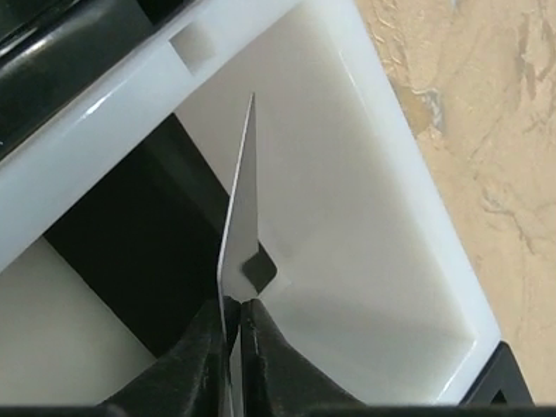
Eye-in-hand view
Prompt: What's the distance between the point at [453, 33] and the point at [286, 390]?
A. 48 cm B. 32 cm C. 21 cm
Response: C

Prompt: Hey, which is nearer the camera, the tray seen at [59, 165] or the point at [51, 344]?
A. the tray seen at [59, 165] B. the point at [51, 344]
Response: A

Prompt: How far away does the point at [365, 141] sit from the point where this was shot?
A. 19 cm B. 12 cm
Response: B

